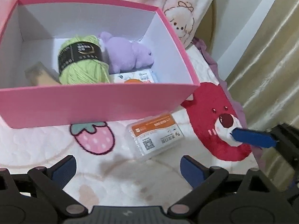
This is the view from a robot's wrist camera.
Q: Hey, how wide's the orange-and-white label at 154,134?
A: 49mm
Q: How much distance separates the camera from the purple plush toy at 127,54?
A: 324mm
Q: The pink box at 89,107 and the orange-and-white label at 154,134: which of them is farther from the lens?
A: the orange-and-white label
